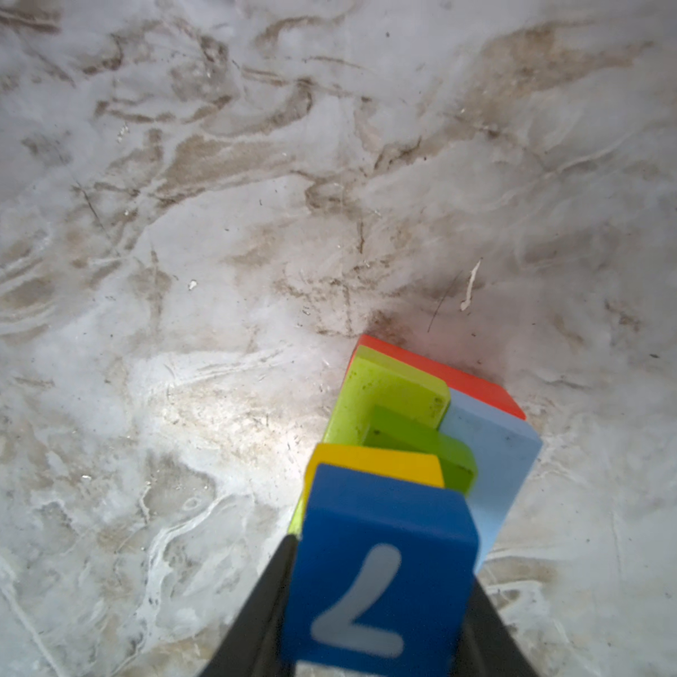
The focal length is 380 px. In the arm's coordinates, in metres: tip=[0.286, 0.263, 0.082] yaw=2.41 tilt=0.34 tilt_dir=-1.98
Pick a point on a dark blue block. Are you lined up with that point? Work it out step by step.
Dark blue block: pixel (380, 588)
Where the gripper would land: (362, 552)
Error right in the picture ≈ 0.006 m
Error up in the picture ≈ 0.014 m, after correcting for the viewing angle (in raw pixels, the point is below the landing spot)
Picture right, in the arm's axes = (cos(yaw), sin(yaw)) = (cos(2.41), sin(2.41)) = (-0.744, 0.668)
Picture up, in the arm's axes = (-sin(yaw), cos(yaw)) = (-0.668, -0.744)
Move = error right × picture right + error up × picture up = 0.006 × (-0.744, 0.668) + 0.014 × (-0.668, -0.744) = (-0.014, -0.006) m
Target = tip + move = (0.286, 0.263) + (-0.014, -0.006) = (0.272, 0.257) m
Length of the move = √((-0.014)² + (-0.006)²) = 0.015 m
Lined up (within 0.02 m)? 0.015 < 0.02, so yes
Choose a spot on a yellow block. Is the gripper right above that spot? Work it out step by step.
Yellow block: pixel (410, 466)
Where the gripper would land: (362, 552)
Error right in the picture ≈ 0.012 m
Error up in the picture ≈ 0.024 m
Picture right, in the arm's axes = (cos(yaw), sin(yaw)) = (cos(2.41), sin(2.41)) = (-0.744, 0.668)
Picture up, in the arm's axes = (-sin(yaw), cos(yaw)) = (-0.668, -0.744)
Move = error right × picture right + error up × picture up = 0.012 × (-0.744, 0.668) + 0.024 × (-0.668, -0.744) = (-0.025, -0.010) m
Target = tip + move = (0.286, 0.263) + (-0.025, -0.010) = (0.261, 0.253) m
Length of the move = √((-0.025)² + (-0.010)²) = 0.027 m
Lined up (within 0.02 m)? 0.027 ≥ 0.02, so no
